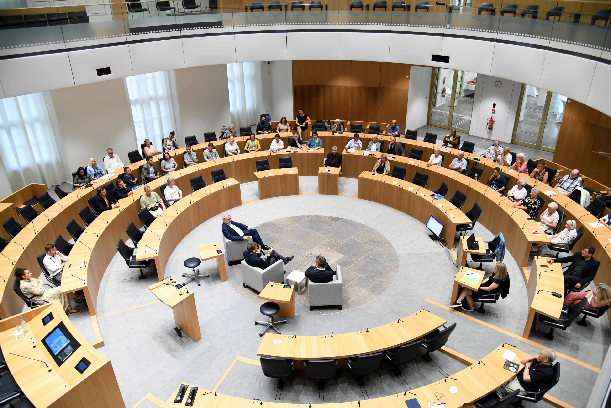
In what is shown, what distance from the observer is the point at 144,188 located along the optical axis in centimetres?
974

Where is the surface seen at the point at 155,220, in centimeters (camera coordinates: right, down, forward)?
(-336, 36, 905)

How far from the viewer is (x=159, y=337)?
6820 millimetres

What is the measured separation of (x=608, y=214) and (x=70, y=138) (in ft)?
46.5

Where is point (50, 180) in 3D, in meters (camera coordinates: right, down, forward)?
(-7.84, -0.73, 12.45)

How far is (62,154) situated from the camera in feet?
40.9

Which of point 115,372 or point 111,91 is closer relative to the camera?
point 115,372

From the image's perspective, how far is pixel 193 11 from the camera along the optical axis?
13.0m

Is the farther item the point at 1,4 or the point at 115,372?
the point at 1,4

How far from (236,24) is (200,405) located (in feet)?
40.4

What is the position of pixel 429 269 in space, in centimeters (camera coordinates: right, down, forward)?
(261, 138, 849)

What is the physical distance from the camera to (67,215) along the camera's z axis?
9.22m

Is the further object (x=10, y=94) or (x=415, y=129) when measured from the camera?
(x=415, y=129)

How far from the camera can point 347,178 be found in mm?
12891

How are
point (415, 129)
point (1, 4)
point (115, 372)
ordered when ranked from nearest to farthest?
point (115, 372) → point (1, 4) → point (415, 129)

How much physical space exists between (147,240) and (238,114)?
35.0 feet

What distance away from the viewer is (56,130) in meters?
12.1

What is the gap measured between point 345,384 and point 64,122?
11188 mm

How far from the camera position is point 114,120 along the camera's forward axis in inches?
520

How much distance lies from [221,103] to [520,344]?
44.5 feet

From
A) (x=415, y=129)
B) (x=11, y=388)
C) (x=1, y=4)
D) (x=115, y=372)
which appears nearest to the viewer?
(x=11, y=388)

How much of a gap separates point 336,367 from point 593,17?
8.97m

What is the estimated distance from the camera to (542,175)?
33.9 ft
